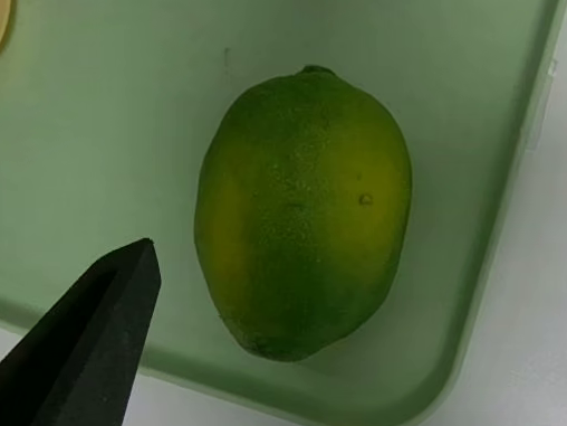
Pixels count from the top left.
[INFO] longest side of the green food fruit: 3.3 in
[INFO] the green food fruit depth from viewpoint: 7.4 in
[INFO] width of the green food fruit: 2.3 in
